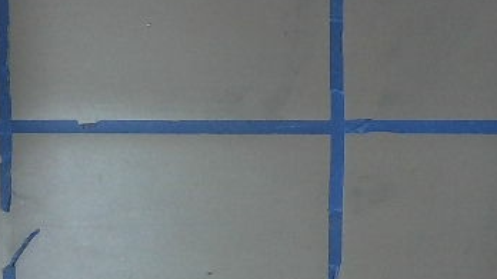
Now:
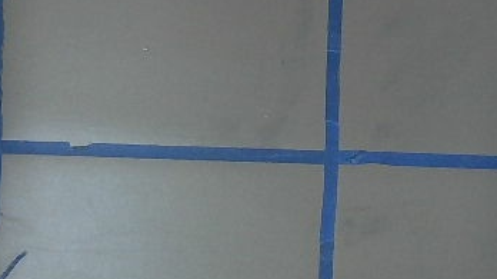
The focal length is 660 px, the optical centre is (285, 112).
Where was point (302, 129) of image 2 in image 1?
[307, 99]
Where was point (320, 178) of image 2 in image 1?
[326, 148]
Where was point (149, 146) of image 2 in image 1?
[156, 121]
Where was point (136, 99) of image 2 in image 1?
[141, 75]
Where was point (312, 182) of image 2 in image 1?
[318, 152]
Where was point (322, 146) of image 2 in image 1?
[327, 116]
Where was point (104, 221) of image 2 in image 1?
[115, 196]
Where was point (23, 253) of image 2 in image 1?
[36, 231]
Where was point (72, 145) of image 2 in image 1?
[80, 122]
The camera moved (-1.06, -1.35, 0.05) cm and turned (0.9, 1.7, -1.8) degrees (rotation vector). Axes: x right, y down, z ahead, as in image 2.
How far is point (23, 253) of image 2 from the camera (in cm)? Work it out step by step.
In image 1: (36, 231)
Lens distortion: small
Without the rotation = (36, 231) rotated by (-0.9, -1.7, 1.8) degrees = (9, 235)
Shift in y = 235 - 253 = -18 px
Pixels from centre = 235 - 112 = 123 px
Depth = (focal length * move down - pixels from centre * move ahead) / shift = (660 * (-1.35) - 123 * 0.05) / (-18) = (-891 - 6.15) / (-18) = -897.15 / (-18) = 49.8 cm
